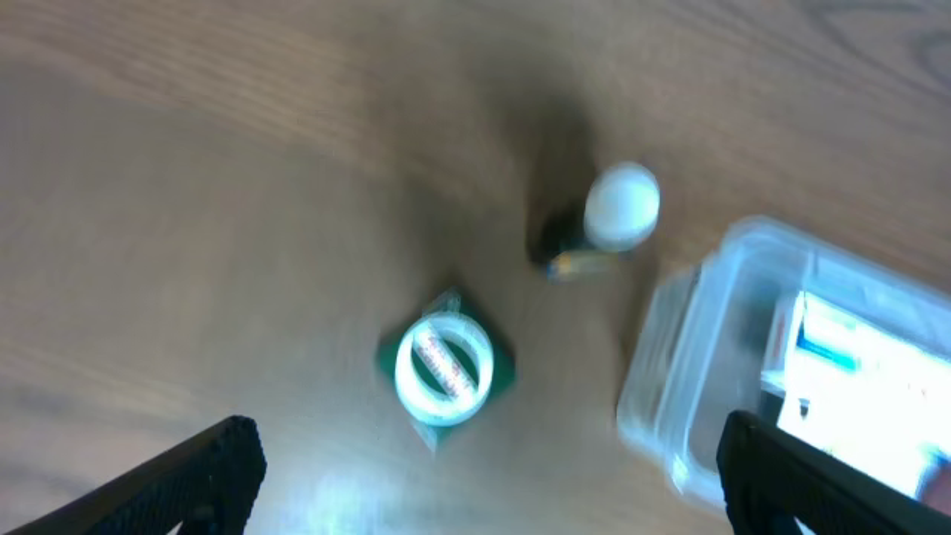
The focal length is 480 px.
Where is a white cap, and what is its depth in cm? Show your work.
Pixel: (621, 207)
Edges: (586, 207), (659, 207)
Span in the image = 659 − 586 = 73 px
Real span ≈ 3.3 cm
Depth = focal length × real span ÷ span in the image = 480 × 3.3 ÷ 73 = 21.7 cm
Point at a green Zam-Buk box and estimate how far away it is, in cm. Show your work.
Pixel: (448, 358)
Edges: (400, 401), (490, 325)
Span in the image = √((490 − 400)² + (401 − 325)²) = 118 px
Real span ≈ 7.5 cm
Depth = focal length × real span ÷ span in the image = 480 × 7.5 ÷ 118 = 30.5 cm
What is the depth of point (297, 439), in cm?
28.9
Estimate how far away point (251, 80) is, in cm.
32.9
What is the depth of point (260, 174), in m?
0.317
